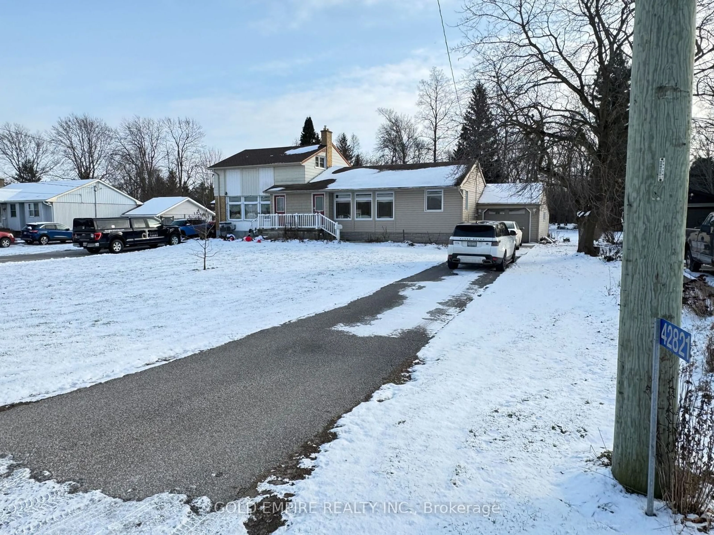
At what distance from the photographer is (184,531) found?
8.66ft

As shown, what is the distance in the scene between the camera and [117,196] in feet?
153

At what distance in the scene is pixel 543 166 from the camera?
18.1 meters

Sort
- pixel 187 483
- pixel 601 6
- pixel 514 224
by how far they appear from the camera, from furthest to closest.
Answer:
pixel 514 224 > pixel 601 6 > pixel 187 483

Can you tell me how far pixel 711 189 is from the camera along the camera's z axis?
99.3 ft

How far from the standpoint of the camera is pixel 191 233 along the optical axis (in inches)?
1201

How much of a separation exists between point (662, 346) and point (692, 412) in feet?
5.15

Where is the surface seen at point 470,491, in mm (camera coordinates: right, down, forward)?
(750, 1478, 2977)

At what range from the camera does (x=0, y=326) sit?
7965mm

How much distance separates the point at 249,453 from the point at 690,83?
12.9ft

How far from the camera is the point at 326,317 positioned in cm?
863

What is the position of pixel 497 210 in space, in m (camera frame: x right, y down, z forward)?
(9.55, -3.87, 30.75)

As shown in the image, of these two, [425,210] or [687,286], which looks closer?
[687,286]

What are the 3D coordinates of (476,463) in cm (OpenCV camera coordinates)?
(88, 145, 332)

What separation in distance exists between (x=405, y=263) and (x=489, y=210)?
15797 millimetres

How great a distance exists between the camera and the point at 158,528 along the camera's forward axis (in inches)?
104

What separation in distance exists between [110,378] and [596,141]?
18812 millimetres

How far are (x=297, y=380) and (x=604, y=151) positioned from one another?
1615cm

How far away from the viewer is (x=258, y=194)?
32125 mm

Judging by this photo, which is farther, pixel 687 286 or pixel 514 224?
pixel 514 224

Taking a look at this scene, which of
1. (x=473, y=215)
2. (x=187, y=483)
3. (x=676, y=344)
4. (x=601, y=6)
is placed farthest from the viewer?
(x=473, y=215)

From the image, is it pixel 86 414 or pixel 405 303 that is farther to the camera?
pixel 405 303

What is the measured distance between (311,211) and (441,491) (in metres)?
28.1
